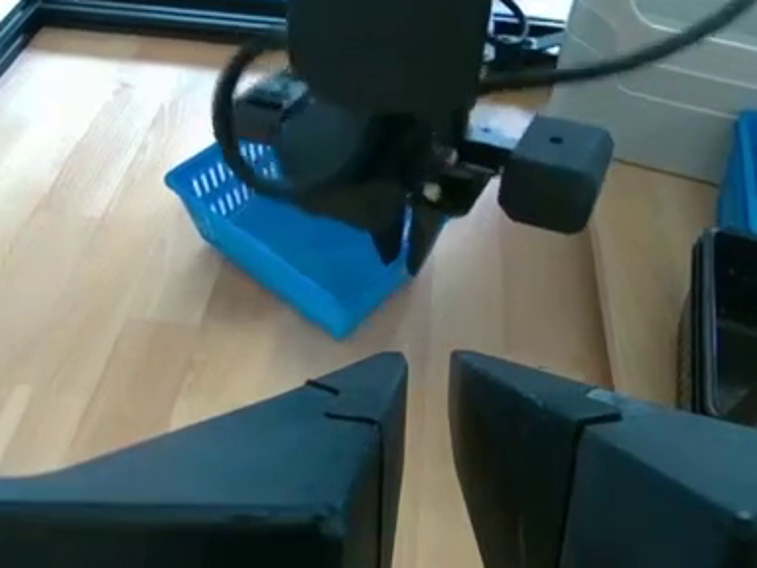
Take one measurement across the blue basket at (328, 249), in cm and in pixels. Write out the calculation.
Actual size ≈ 15.7 cm
Edges: (176, 168), (380, 303)
Apparent size = √((380 − 176)² + (303 − 168)²) = 245 px
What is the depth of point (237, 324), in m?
0.417
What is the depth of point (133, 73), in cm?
60.9
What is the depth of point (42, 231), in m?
0.463
